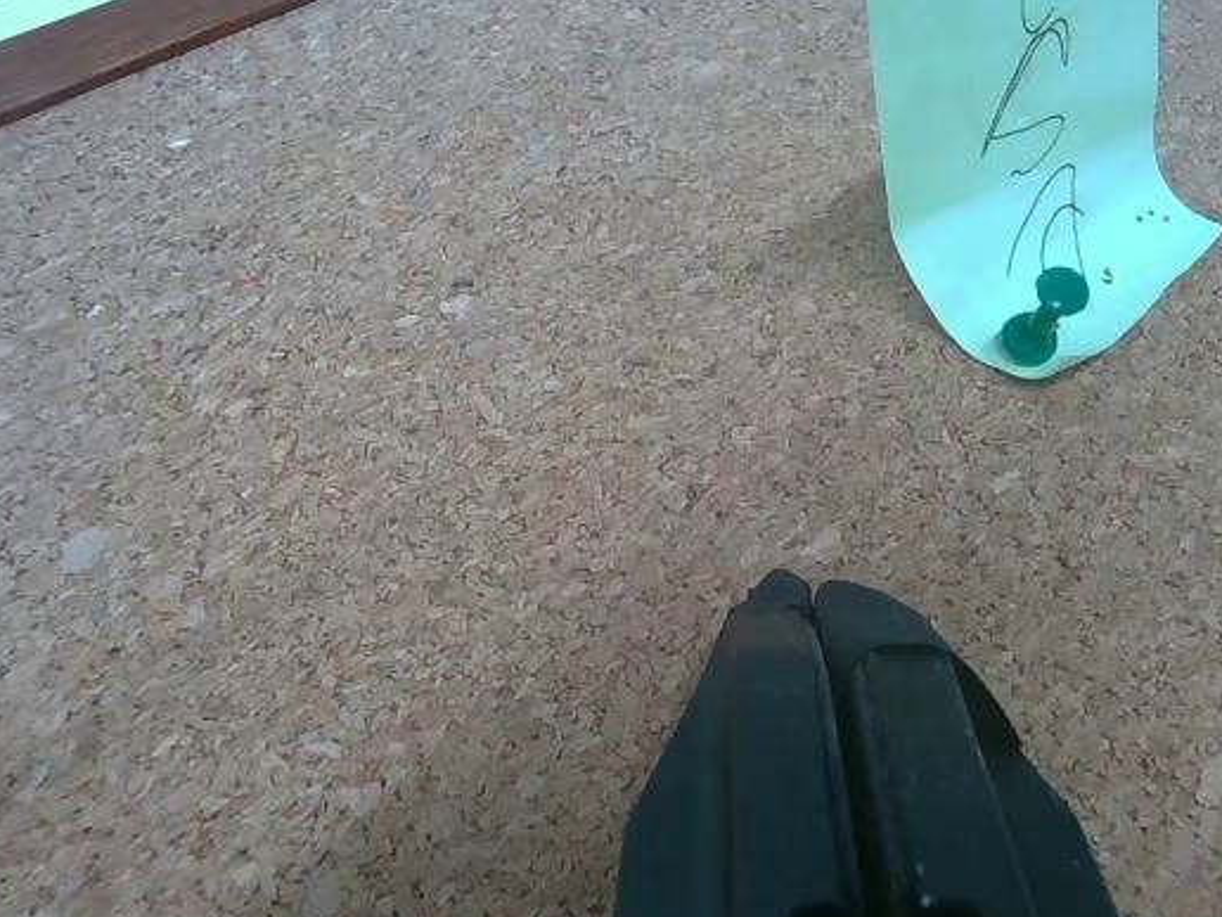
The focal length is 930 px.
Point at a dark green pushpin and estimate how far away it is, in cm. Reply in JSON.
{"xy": [1028, 337], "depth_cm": 12.3}
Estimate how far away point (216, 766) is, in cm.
9.4
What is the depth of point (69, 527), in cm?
10.7
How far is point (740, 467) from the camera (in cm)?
11.5
